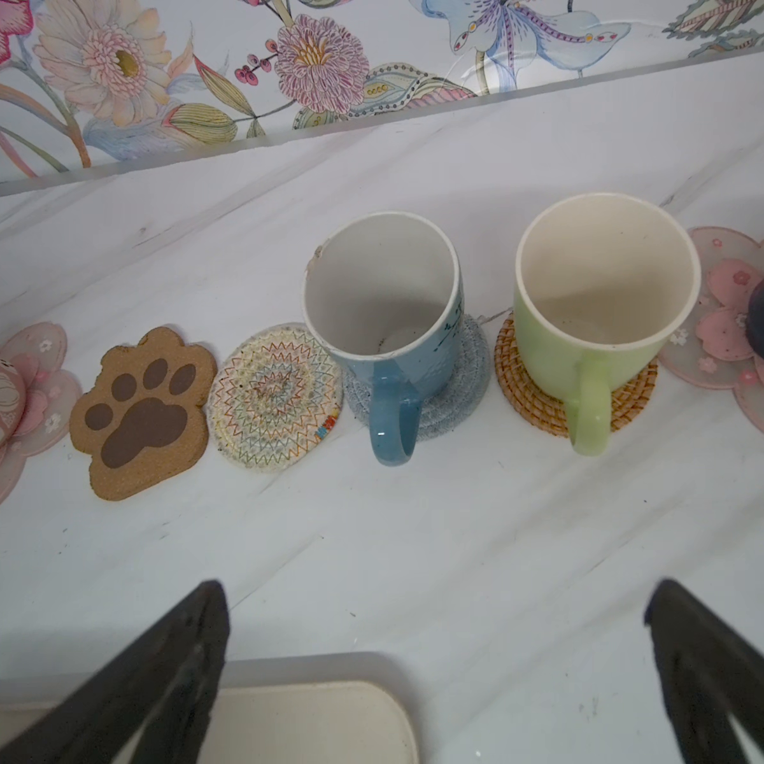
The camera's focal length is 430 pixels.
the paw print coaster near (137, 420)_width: 11.5 cm
